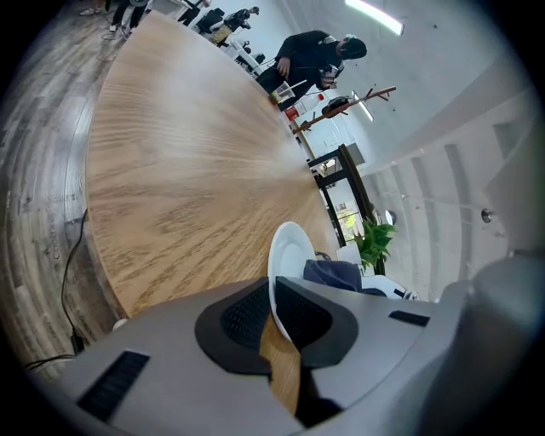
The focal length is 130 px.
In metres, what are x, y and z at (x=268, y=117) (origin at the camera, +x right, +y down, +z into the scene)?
(-0.008, -0.308, 0.350)

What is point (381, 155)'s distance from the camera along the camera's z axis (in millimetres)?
3339

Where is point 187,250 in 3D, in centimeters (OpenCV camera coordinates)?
(-5.2, 2.2, 7.1)

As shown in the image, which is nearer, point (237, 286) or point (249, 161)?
point (237, 286)

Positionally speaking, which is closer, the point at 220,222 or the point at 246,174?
the point at 220,222

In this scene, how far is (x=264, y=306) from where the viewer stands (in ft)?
0.293

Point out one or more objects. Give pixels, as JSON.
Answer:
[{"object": "black cable", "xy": [68, 261]}]

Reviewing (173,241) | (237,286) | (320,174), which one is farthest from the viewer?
(320,174)

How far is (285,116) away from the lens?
1.650 feet

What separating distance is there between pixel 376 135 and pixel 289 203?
17.616ft

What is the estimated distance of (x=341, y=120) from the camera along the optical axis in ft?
12.287

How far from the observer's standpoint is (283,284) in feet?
0.310

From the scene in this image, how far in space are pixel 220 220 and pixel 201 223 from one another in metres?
0.017

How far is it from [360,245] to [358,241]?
24mm

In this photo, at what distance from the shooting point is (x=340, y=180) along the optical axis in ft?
2.503

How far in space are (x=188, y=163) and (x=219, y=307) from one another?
102mm

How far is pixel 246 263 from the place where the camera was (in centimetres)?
10.8

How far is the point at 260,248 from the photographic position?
13.0 centimetres
